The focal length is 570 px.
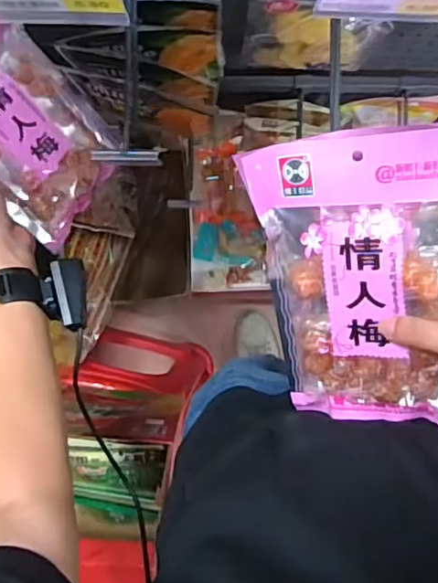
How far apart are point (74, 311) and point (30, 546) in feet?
0.741

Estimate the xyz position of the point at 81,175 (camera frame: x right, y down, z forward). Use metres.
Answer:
(-0.166, -0.140, 0.703)

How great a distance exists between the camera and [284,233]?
0.461 meters

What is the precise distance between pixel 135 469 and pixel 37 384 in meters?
0.431

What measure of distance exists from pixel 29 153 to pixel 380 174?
420 mm

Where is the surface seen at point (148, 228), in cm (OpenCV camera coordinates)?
(-15.5, -13.9, 127.3)

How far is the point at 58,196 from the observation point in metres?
0.690

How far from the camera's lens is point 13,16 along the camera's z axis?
26.2 centimetres

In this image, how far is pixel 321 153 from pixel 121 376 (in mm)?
813

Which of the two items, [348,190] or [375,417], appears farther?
[375,417]

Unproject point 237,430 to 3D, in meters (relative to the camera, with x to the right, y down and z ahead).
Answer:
(0.018, 0.135, 0.547)

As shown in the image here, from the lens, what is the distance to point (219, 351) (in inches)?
59.68

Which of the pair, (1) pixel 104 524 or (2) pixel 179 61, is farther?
(1) pixel 104 524

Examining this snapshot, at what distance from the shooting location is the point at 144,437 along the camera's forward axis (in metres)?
0.771

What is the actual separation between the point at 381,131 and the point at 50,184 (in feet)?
1.385

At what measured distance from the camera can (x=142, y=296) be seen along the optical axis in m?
1.322

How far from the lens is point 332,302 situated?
0.453 meters

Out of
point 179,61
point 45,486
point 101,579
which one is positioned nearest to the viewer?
point 45,486

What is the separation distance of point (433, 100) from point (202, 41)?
43.8cm

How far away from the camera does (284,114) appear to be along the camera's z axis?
93.7cm

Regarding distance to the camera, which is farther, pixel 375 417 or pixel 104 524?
pixel 104 524

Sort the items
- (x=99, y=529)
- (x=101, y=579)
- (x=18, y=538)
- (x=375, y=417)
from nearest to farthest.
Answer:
(x=18, y=538) < (x=375, y=417) < (x=101, y=579) < (x=99, y=529)

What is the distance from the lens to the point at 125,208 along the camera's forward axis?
4.071 ft
